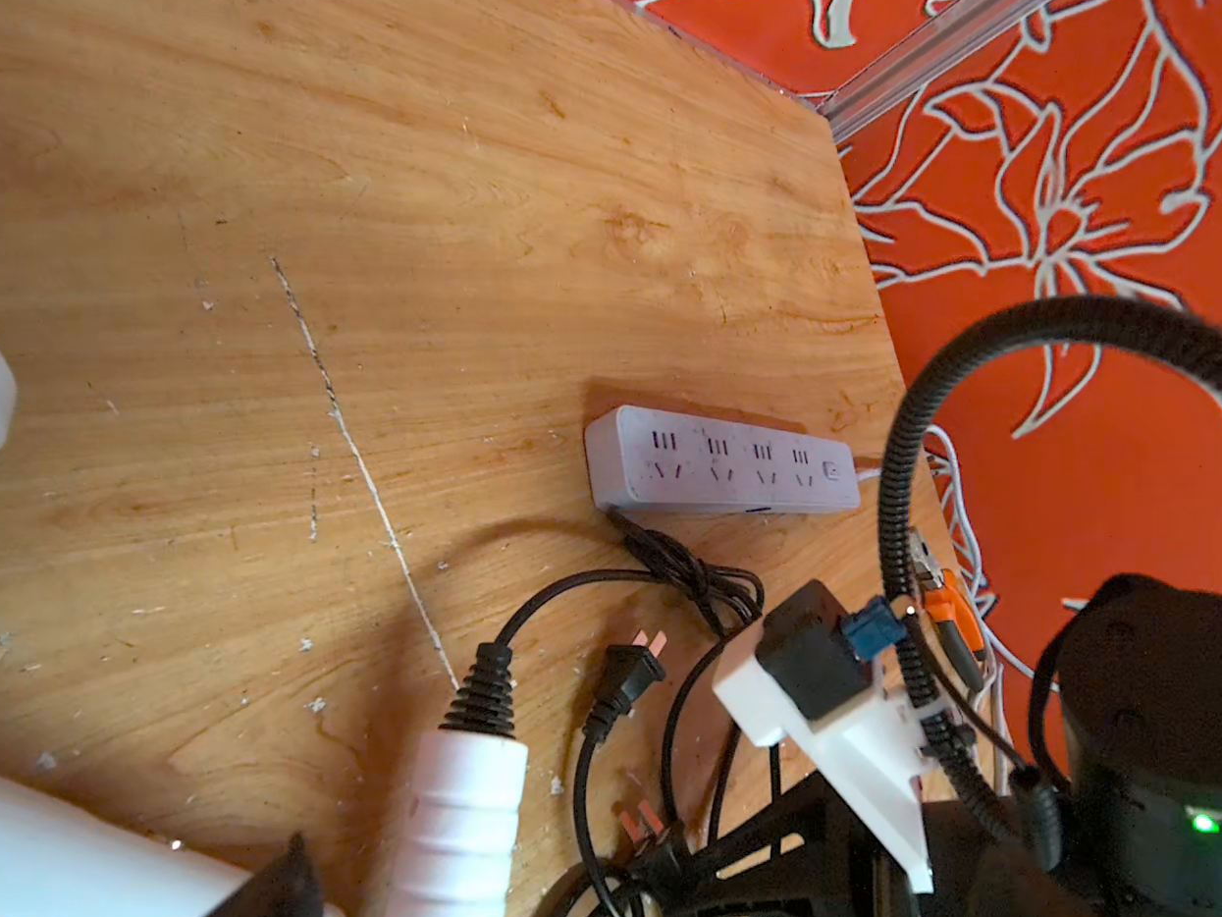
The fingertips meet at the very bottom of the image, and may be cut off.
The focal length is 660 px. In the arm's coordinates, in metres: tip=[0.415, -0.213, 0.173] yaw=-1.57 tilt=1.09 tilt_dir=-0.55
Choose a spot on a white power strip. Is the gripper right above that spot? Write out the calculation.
White power strip: at (663, 458)
Spot straight below the gripper: (281, 842)
Error right in the picture ≈ 0.134 m
Error up in the picture ≈ 0.154 m
Picture right, in the arm's axes = (cos(yaw), sin(yaw)) = (cos(-1.57), sin(-1.57)) = (0.001, -1.000)
Picture up, in the arm's axes = (-sin(yaw), cos(yaw)) = (1.000, 0.001)
Move = error right · picture right + error up · picture up = 0.134 · (0.001, -1.000) + 0.154 · (1.000, 0.001) = (0.154, -0.134) m
Target = tip + move = (0.415, -0.213) + (0.154, -0.134) = (0.569, -0.347) m
Distance to move = √(0.154² + (-0.134)²) = 0.204 m
Lined up (within 0.02 m)? 0.204 ≥ 0.02, so no
